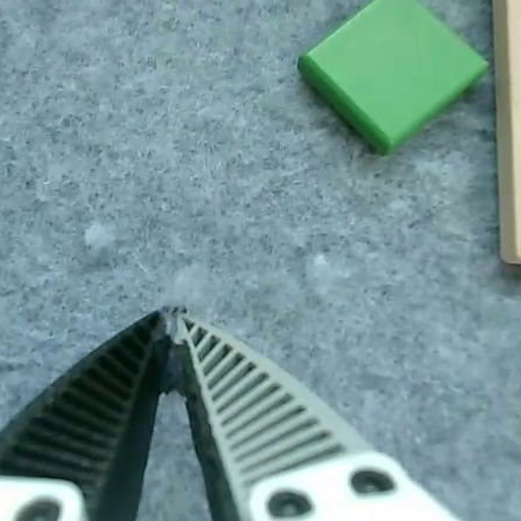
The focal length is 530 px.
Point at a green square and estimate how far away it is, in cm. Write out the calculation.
Pixel: (391, 67)
Endpoints: (339, 112), (440, 21)
Apparent size = √((440 - 339)² + (112 - 21)²) = 136 px
Physical size ≈ 3.5 cm
Depth = focal length · physical size / apparent size = 530 · 3.5 / 136 = 13.6 cm
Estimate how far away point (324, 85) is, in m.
0.143
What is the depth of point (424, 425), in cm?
13.2
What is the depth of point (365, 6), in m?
0.144
